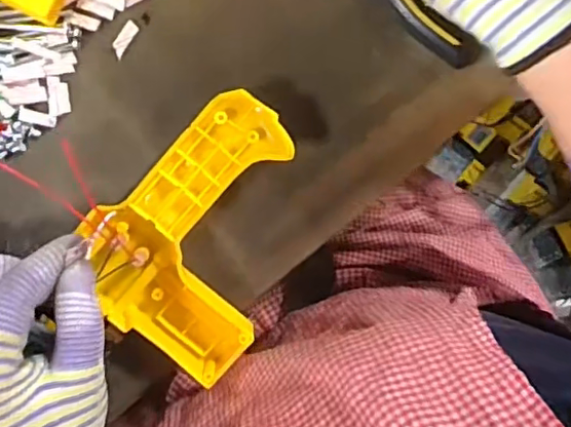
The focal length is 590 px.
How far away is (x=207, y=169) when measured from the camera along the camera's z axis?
1.107 ft

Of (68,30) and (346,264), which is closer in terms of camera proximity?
(68,30)

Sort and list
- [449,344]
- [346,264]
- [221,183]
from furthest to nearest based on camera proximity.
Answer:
[346,264] > [221,183] > [449,344]

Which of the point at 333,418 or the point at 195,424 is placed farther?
the point at 195,424

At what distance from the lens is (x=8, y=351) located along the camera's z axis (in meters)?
0.264

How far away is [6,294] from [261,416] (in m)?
0.139

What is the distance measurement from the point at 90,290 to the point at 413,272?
0.259m

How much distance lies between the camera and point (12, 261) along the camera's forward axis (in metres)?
0.288

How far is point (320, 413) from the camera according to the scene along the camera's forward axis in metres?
0.283

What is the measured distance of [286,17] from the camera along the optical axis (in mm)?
367

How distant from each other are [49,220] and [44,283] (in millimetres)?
84

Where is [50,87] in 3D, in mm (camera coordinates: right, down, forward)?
(-138, -74, 348)

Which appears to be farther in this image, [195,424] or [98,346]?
[195,424]

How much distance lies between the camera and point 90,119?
352 mm

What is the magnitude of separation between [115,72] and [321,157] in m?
0.135

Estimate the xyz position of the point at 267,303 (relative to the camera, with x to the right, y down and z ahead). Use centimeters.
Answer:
(-1.4, 6.8, 44.6)

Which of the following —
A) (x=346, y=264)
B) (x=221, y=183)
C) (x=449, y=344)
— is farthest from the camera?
(x=346, y=264)

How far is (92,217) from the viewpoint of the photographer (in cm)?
32.7

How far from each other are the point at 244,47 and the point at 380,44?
8.4 centimetres

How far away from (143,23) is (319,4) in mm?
108

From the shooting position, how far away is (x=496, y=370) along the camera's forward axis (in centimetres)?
25.3

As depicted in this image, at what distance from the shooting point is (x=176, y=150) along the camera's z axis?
1.080 ft

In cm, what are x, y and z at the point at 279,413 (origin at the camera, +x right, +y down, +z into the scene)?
(-0.3, 10.2, 30.1)
